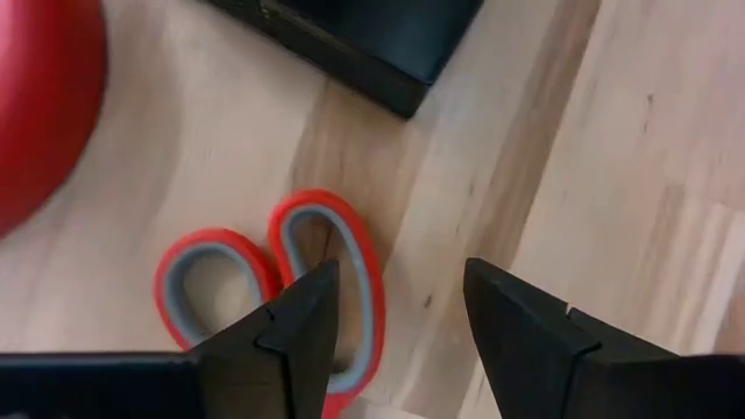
Is the fingertip distance to the scissors shorter than 10 centimetres? (Y/N) Y
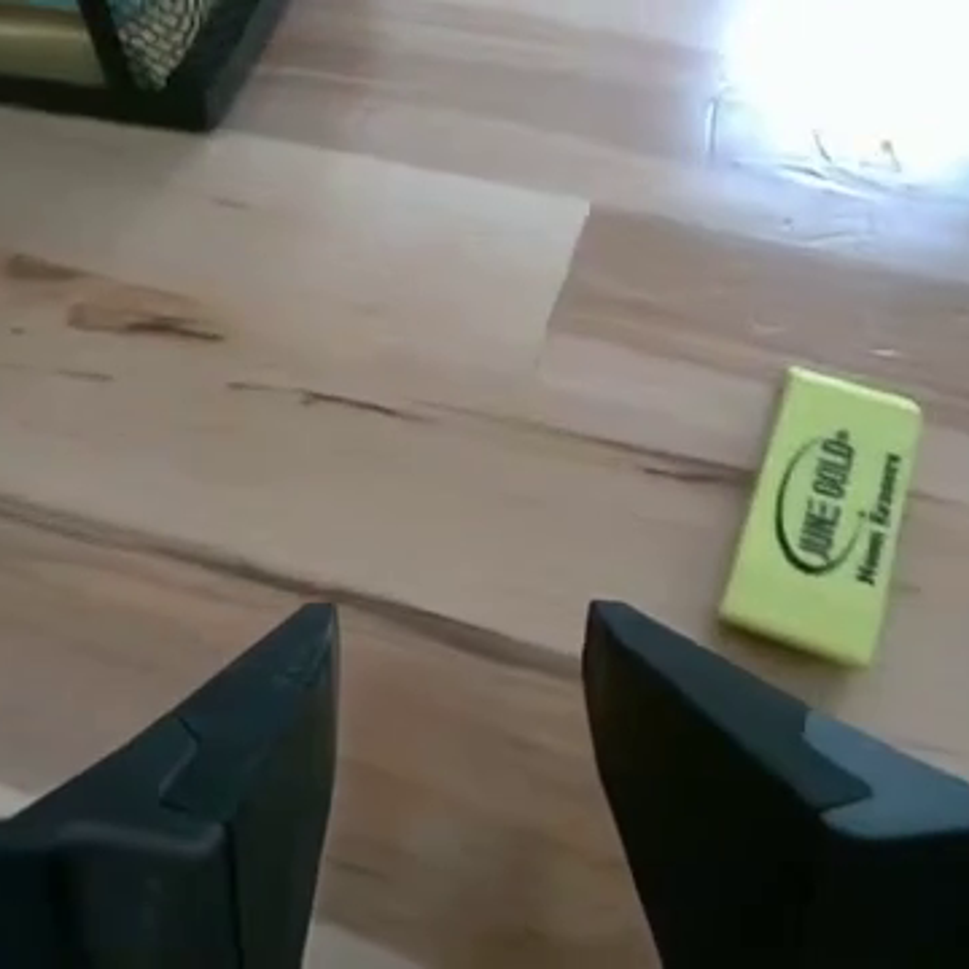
Is the fingertip distance to the tiny yellow block shorter than 10 centimetres? (Y/N) Y
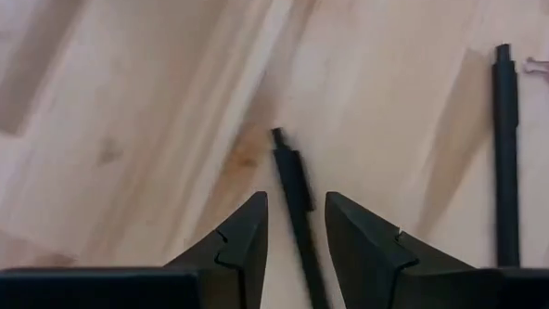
Is the fingertip distance to the black pen @ (506, 119) shorter than 5.3 centimetres? (Y/N) N
